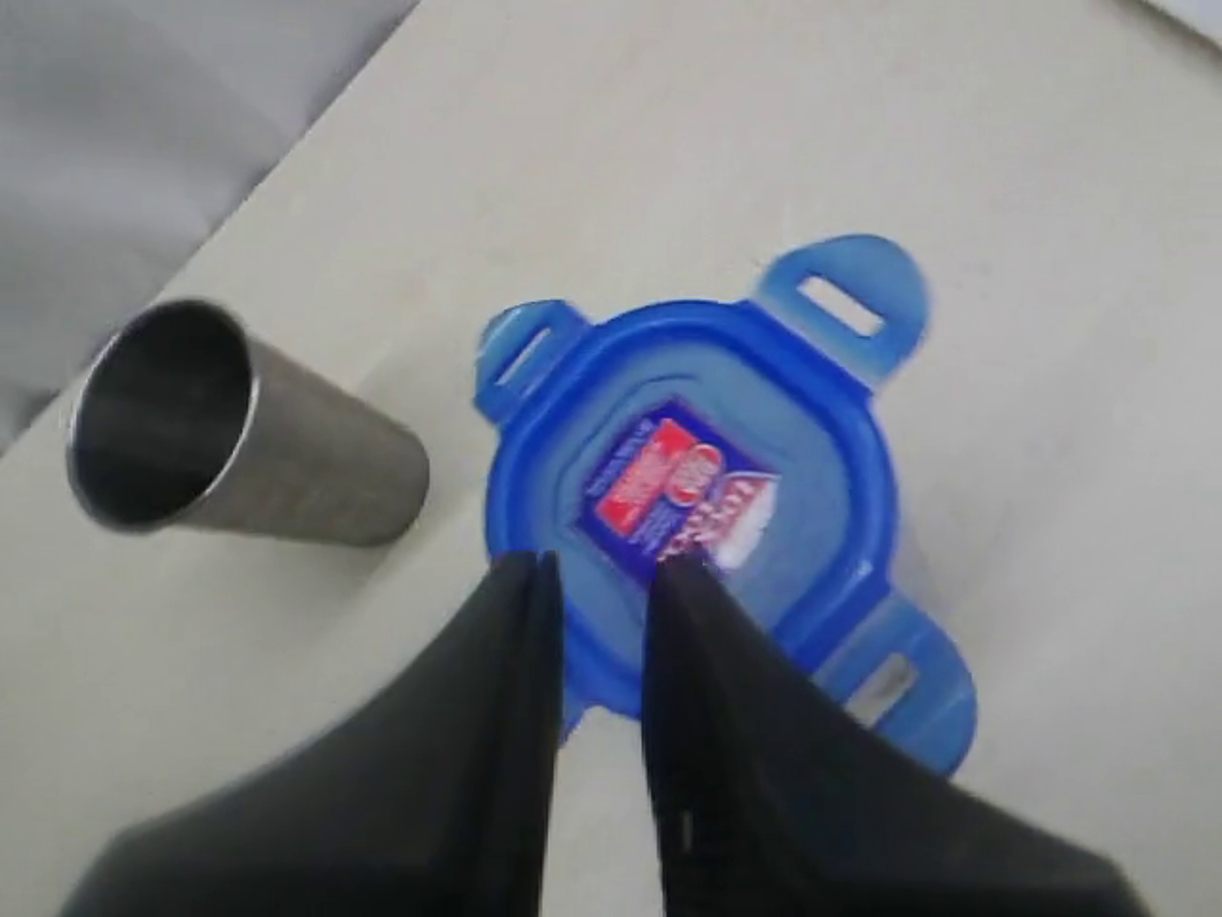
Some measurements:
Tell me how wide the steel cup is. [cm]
Approx. 7 centimeters
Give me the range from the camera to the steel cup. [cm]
Approx. 31 centimeters
